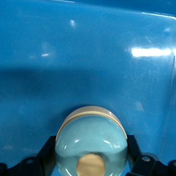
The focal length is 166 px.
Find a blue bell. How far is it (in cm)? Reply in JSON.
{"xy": [91, 147], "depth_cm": 11.4}
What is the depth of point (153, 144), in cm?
16.3
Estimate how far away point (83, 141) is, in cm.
11.5
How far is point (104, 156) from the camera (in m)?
0.11
